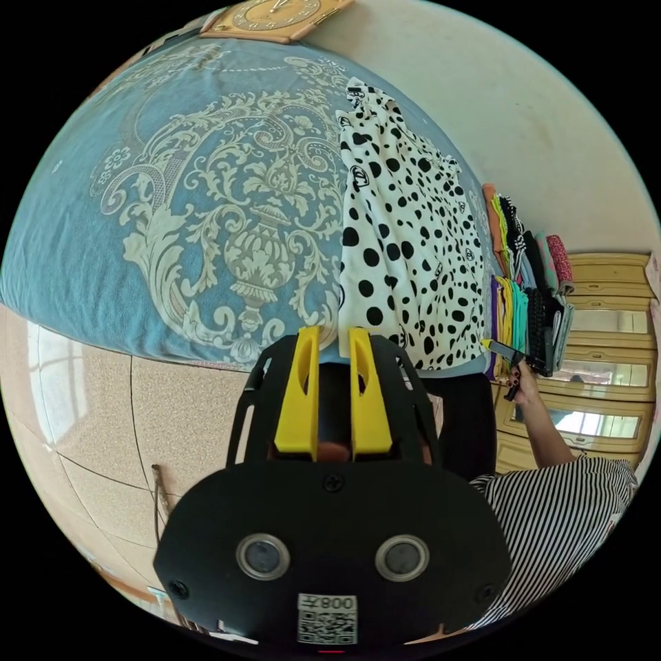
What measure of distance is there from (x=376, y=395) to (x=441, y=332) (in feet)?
1.07

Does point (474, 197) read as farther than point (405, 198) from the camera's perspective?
Yes

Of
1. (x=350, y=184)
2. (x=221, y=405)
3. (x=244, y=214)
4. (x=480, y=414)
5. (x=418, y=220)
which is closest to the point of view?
(x=244, y=214)

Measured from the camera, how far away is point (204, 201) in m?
0.14

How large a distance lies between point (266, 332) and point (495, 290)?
0.80 m

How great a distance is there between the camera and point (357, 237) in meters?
0.22

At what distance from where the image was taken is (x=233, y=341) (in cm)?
16.7

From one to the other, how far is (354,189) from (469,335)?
1.379 feet

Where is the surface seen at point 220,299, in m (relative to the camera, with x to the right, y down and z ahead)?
(-0.101, -0.032, 0.155)

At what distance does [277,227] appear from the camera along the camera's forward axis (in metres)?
0.18

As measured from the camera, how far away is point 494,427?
0.44 meters

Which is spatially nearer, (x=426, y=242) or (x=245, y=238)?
(x=245, y=238)

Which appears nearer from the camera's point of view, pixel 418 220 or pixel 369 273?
pixel 369 273

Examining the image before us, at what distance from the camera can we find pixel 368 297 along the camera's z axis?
227mm

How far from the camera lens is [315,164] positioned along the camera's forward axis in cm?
20.2

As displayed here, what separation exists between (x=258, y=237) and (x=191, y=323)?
0.11 m

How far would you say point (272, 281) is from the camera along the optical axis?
181 millimetres

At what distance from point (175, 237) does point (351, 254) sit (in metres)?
0.19

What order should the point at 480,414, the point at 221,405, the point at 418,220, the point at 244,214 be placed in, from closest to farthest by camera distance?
1. the point at 244,214
2. the point at 418,220
3. the point at 480,414
4. the point at 221,405

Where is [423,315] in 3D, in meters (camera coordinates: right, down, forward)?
(0.151, -0.035, 0.304)

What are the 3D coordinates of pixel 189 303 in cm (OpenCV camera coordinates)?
(-12.5, -2.8, 14.0)

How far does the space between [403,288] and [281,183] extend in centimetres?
21.8

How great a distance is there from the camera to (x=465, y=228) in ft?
1.43
